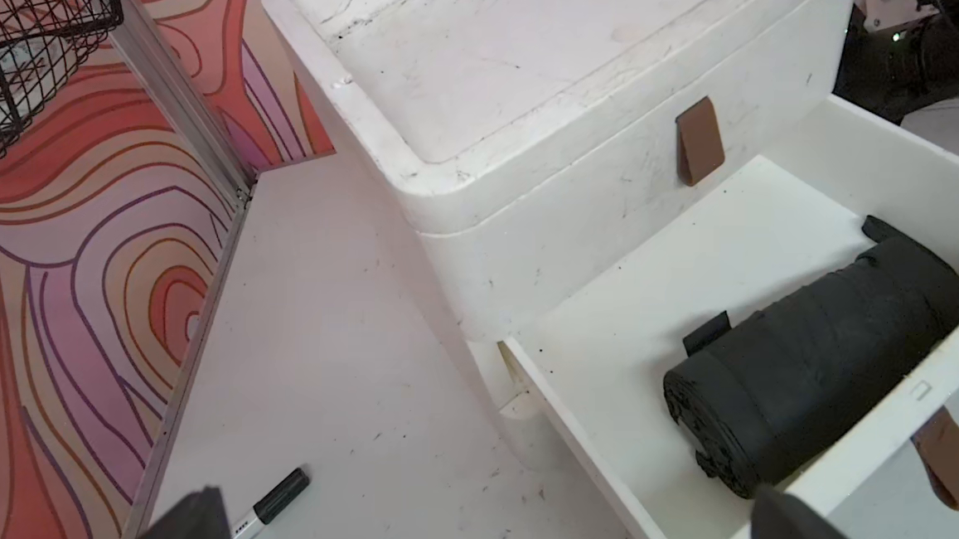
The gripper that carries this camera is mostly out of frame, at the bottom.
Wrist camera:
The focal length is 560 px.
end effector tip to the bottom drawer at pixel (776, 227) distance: 32.4 cm
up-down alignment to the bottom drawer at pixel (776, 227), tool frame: down by 8.3 cm
